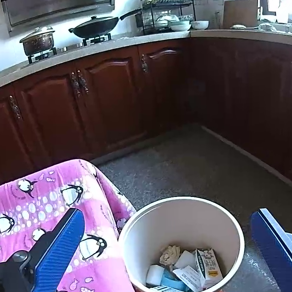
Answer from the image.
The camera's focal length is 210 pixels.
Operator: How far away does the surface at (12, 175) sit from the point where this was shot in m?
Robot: 1.25 meters.
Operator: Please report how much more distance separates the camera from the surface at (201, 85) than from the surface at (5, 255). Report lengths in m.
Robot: 1.12 meters.
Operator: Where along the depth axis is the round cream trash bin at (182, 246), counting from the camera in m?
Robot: 0.59 meters.
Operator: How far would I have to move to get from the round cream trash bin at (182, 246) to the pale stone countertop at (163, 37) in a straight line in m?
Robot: 1.23 meters.
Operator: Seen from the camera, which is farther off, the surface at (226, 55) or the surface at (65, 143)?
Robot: The surface at (65, 143).
